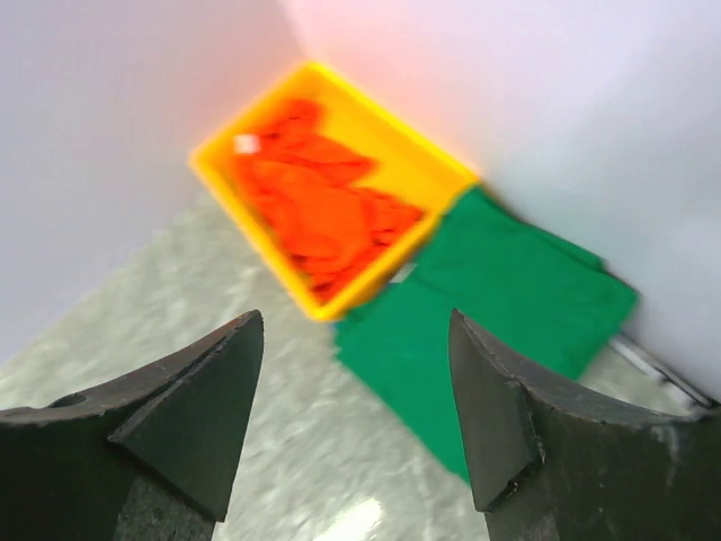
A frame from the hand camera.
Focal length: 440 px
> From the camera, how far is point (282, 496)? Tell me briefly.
Point (282, 496) appears at a camera distance of 0.478 m.
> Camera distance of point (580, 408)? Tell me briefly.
Point (580, 408) has a depth from the camera of 0.071 m.
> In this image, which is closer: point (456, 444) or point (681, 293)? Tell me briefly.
For point (456, 444) versus point (681, 293), closer to the camera is point (681, 293).
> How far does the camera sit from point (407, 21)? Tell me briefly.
The estimated depth of point (407, 21) from the camera is 0.402 m.
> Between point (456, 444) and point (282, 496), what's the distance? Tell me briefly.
The distance from point (456, 444) to point (282, 496) is 0.206 m.
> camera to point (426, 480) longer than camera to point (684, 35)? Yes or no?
yes
